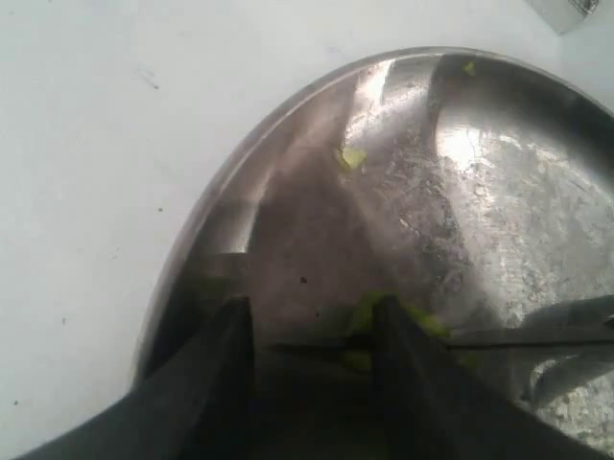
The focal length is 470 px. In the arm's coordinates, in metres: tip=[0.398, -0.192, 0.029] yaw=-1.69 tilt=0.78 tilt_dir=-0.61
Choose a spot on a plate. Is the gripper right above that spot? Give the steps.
Plate: at (498, 172)
Where the gripper would land: (310, 334)
Gap right in the image ≈ 0.067 m
Gap up in the image ≈ 0.054 m
Image right, in the arm's axes = (cos(yaw), sin(yaw)) = (cos(-1.69), sin(-1.69)) = (-0.119, -0.993)
Image up, in the arm's axes = (-sin(yaw), cos(yaw)) = (0.993, -0.119)
Move = gap right × image right + gap up × image up = 0.067 × (-0.119, -0.993) + 0.054 × (0.993, -0.119) = (0.046, -0.073) m
New position = tip + move = (0.398, -0.192) + (0.046, -0.073) = (0.444, -0.265) m
Distance to move = √(0.046² + (-0.073)²) = 0.086 m
Lined up (within 0.02 m)? 0.086 ≥ 0.02, so no
